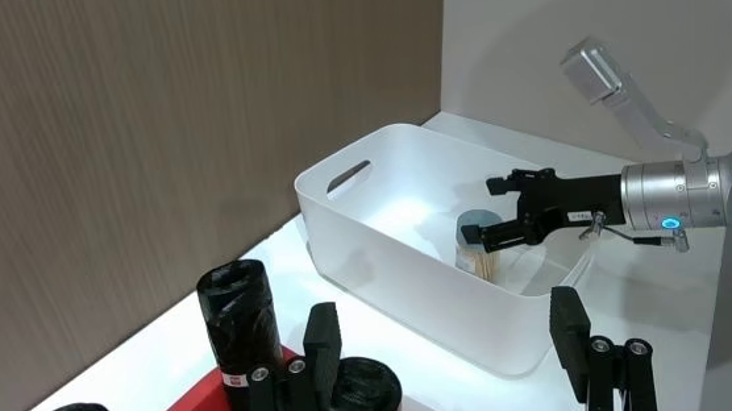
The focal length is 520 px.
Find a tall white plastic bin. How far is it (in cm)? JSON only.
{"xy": [423, 171], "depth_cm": 68.5}
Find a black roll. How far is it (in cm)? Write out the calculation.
Pixel: (235, 294)
Opposite edges: (218, 367), (281, 351)
Span in pixels = √((281 − 218)² + (367 − 351)²) = 65 px
True span ≈ 4.6 cm
Depth = focal length × true span / span in pixels = 520 × 4.6 / 65 = 36.8 cm
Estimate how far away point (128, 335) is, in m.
0.516
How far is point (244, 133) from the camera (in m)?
0.580
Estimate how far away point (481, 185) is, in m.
0.637
